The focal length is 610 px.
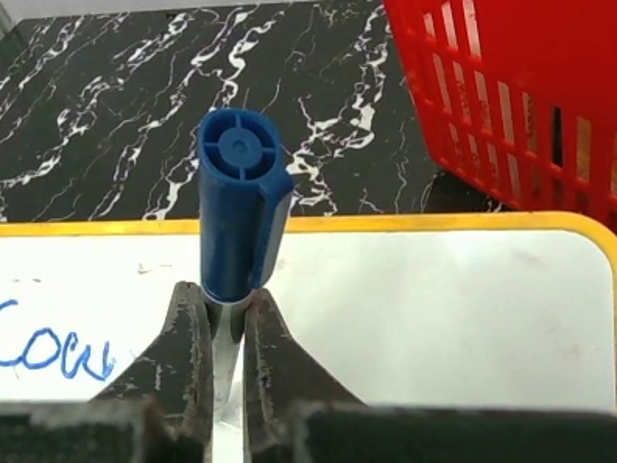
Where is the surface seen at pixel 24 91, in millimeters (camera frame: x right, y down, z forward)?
(-318, -157, 650)

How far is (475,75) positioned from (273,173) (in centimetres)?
26.7

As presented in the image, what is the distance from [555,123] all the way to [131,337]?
222 millimetres

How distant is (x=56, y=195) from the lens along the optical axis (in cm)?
51.1

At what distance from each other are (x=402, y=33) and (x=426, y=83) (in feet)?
0.112

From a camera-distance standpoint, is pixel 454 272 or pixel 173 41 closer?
pixel 454 272

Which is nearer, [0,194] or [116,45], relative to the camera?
[0,194]

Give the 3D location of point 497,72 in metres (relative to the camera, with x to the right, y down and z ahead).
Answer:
(0.091, -0.077, 0.306)

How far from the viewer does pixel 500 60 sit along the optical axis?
0.298m

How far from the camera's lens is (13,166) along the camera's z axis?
0.558 meters

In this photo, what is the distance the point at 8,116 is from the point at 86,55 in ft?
0.378

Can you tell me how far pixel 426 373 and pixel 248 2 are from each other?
555 mm

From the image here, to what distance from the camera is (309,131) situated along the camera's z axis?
49.2cm

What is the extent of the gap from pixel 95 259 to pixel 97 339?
3.3cm

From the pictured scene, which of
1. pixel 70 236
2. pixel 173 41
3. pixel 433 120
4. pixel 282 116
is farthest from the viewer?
pixel 173 41

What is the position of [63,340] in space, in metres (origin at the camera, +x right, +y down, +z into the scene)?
(-0.103, 0.046, 0.247)

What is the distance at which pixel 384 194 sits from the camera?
43.1 cm

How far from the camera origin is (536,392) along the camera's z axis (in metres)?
0.197

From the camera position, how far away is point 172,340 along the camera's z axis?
0.105m

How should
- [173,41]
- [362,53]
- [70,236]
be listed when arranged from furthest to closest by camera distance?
1. [173,41]
2. [362,53]
3. [70,236]

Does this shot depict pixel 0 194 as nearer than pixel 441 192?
No

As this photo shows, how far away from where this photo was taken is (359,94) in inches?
20.12

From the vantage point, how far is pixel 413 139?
0.461 meters
